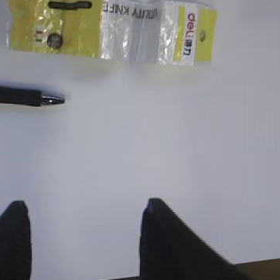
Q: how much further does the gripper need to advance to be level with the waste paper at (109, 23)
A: 5.8 in from the fingertips.
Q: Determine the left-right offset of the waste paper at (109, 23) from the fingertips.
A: It comes to 0.8 in to the right.
